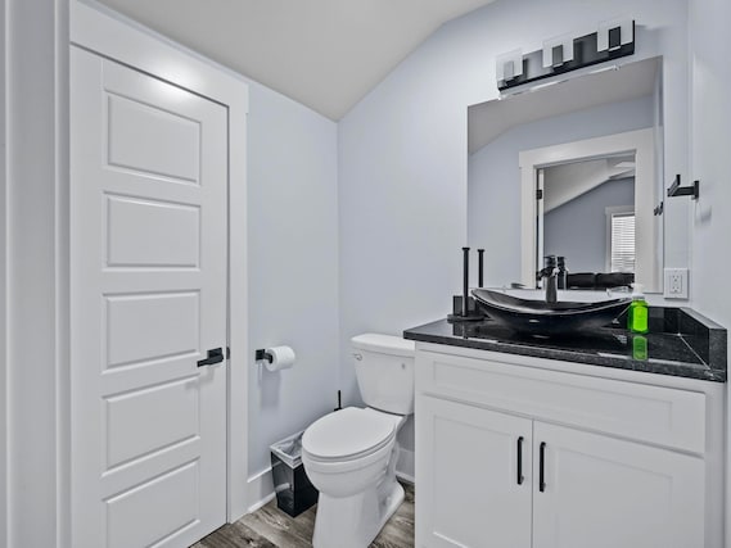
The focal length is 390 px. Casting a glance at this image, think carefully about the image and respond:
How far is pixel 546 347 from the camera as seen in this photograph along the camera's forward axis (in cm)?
123

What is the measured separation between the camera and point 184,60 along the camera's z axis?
1585 mm

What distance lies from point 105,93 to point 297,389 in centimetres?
160

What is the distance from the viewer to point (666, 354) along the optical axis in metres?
1.13

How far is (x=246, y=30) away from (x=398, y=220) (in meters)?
1.14

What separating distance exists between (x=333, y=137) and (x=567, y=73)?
1.28 meters

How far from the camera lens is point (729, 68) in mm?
864

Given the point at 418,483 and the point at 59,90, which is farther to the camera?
the point at 418,483

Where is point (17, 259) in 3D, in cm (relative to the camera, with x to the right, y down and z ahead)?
(-41, -2, 46)

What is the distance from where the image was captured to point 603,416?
1.13m

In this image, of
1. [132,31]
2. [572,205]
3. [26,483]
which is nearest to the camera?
[26,483]

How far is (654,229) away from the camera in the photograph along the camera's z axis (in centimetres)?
158

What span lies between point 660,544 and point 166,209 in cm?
194

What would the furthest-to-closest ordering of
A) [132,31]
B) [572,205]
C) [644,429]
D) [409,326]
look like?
[409,326]
[572,205]
[132,31]
[644,429]

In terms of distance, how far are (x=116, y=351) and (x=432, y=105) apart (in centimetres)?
183

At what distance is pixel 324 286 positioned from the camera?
7.68 feet

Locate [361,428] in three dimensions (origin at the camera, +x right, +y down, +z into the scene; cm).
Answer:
(-2, 69, 175)

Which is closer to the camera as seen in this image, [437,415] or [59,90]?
[59,90]

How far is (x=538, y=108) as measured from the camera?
1.78m

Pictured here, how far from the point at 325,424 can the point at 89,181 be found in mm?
1340

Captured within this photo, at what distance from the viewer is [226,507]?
5.86 feet

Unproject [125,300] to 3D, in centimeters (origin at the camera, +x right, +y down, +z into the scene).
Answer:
(-88, 10, 143)

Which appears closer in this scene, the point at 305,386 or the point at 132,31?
the point at 132,31
